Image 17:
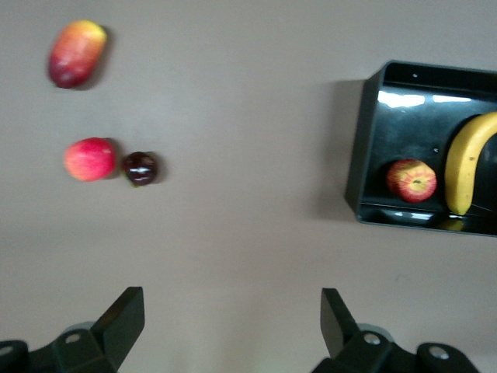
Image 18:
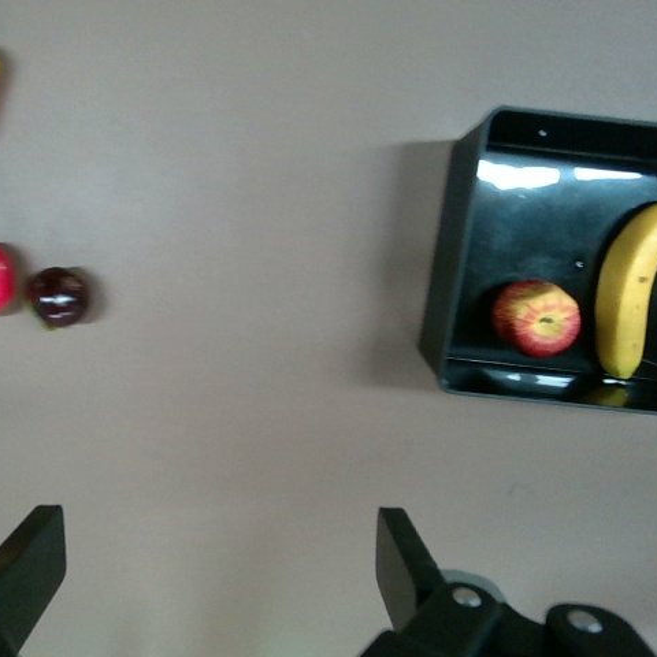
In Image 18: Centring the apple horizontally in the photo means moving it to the left.
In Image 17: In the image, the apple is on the right.
